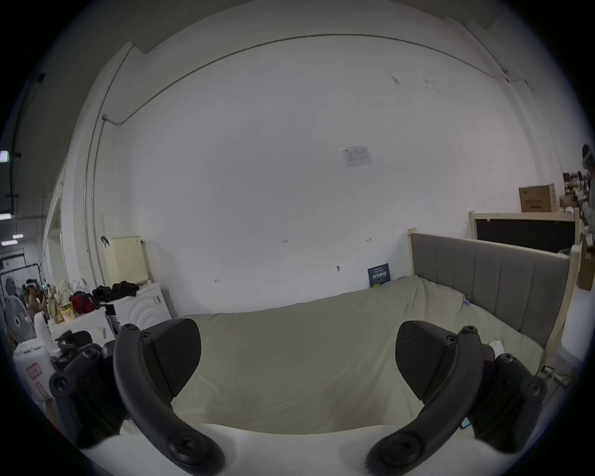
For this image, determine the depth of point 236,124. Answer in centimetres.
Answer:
124.7
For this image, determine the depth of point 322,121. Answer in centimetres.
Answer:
120.8
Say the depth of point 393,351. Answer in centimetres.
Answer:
52.1
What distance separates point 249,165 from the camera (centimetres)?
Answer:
127.0
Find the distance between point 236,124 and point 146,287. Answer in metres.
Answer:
1.620
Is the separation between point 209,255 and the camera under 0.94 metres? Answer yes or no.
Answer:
No
